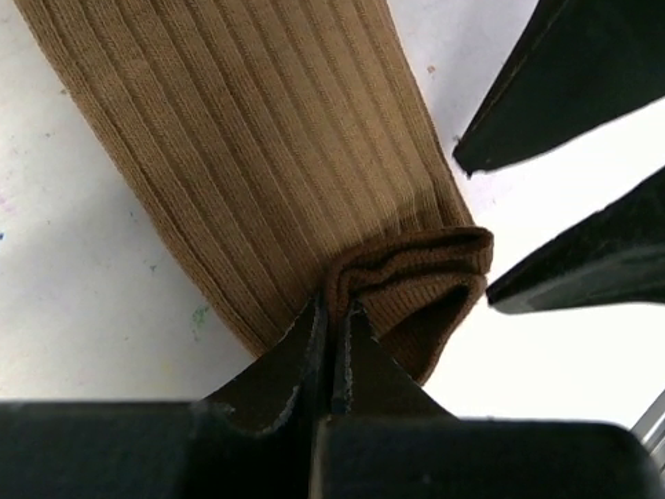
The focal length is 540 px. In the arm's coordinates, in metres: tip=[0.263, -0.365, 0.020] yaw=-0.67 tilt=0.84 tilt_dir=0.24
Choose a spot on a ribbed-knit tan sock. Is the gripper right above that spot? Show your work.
Ribbed-knit tan sock: pixel (222, 42)
Going straight down, the gripper lands at: (322, 298)
Gap right in the picture ≈ -0.028 m
Gap up in the picture ≈ 0.069 m
Picture right, in the arm's axes = (cos(yaw), sin(yaw)) = (cos(-0.67), sin(-0.67)) = (0.784, -0.621)
Picture up, in the arm's axes = (-sin(yaw), cos(yaw)) = (0.621, 0.784)
Move = gap right × picture right + gap up × picture up = -0.028 × (0.784, -0.621) + 0.069 × (0.621, 0.784) = (0.021, 0.071) m
New position = tip + move = (0.263, -0.365) + (0.021, 0.071) = (0.284, -0.294) m
Length of the move = √(0.021² + 0.071²) = 0.074 m
Lined up (within 0.02 m)? 0.074 ≥ 0.02, so no
